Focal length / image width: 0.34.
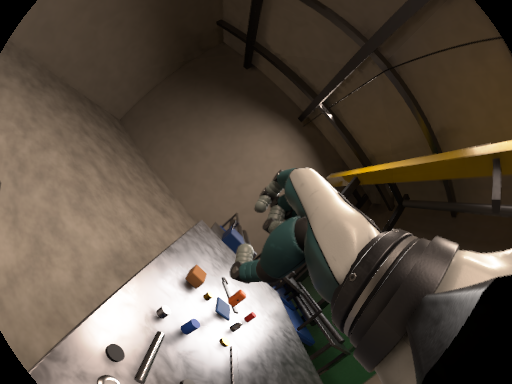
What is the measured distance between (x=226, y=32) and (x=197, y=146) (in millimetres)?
3826

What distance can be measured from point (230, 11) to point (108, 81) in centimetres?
358.8

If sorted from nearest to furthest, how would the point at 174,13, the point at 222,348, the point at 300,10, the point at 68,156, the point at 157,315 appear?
1. the point at 157,315
2. the point at 222,348
3. the point at 68,156
4. the point at 300,10
5. the point at 174,13

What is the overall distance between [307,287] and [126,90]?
718.3 cm

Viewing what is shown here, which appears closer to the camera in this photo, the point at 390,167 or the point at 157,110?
the point at 390,167

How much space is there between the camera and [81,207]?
1063 millimetres

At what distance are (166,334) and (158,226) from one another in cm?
240.5

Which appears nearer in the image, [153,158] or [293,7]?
[293,7]

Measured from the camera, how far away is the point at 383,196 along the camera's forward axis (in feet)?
12.380

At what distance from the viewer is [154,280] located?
0.411 m

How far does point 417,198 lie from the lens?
9.570 ft

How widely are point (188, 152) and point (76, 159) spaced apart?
118.05 inches

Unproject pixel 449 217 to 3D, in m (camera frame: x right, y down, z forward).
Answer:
(3.951, 0.521, 1.963)

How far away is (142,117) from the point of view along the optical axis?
157.97 inches

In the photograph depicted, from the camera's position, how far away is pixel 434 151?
1.735 meters

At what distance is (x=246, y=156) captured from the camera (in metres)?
4.373

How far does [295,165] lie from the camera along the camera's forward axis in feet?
14.857

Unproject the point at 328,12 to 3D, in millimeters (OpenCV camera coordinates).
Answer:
(1090, -2698, 1466)

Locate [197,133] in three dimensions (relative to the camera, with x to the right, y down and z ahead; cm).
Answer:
(-152.3, -152.3, 422.2)

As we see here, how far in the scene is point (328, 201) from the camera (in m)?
0.093

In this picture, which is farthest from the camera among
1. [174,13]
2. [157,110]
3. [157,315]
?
[157,110]

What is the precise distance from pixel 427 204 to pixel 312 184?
3.671 meters

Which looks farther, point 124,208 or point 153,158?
point 153,158
